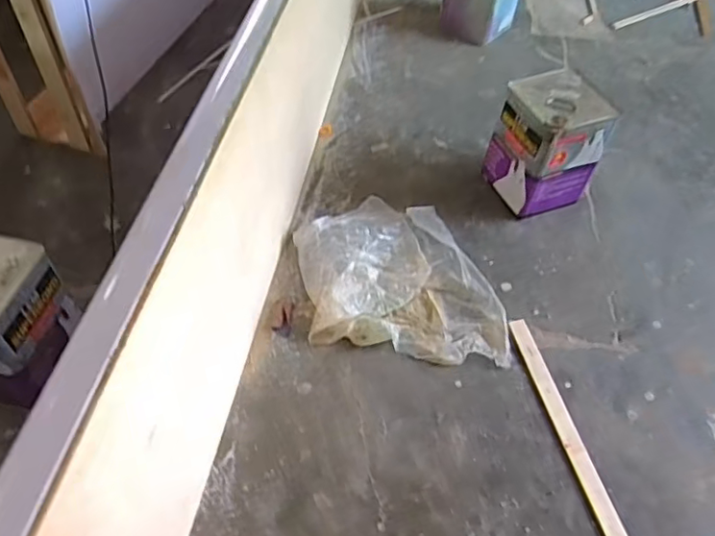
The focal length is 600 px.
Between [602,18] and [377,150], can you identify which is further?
[602,18]

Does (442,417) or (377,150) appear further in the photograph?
(377,150)

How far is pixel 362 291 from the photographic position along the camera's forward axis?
4.960 ft

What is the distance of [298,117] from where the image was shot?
1.558 metres

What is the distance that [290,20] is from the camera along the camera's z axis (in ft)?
4.219

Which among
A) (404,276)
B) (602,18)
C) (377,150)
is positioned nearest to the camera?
(404,276)

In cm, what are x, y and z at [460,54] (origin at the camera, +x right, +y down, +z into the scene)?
(38.6, -80.5, 223.3)

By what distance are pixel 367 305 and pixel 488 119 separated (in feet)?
2.930

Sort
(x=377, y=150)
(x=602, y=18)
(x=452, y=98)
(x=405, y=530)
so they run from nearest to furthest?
(x=405, y=530), (x=377, y=150), (x=452, y=98), (x=602, y=18)

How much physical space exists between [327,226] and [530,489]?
79.3 cm

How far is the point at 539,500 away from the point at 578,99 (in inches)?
39.65

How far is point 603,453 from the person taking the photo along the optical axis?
4.436 ft

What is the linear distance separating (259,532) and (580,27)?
6.943 ft

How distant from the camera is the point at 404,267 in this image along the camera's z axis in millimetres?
1600

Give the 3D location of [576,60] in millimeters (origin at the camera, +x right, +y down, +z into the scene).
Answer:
(813, -778, 2239)

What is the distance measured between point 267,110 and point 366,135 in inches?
28.68

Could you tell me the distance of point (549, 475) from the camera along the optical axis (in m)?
1.317

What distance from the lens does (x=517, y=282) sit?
1614 mm

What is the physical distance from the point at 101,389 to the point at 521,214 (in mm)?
1292

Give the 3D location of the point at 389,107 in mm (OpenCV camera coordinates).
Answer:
(108, -551, 2021)

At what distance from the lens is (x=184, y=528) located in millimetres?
1167

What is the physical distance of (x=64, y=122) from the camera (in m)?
1.710

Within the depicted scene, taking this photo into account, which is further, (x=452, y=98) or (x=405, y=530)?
(x=452, y=98)
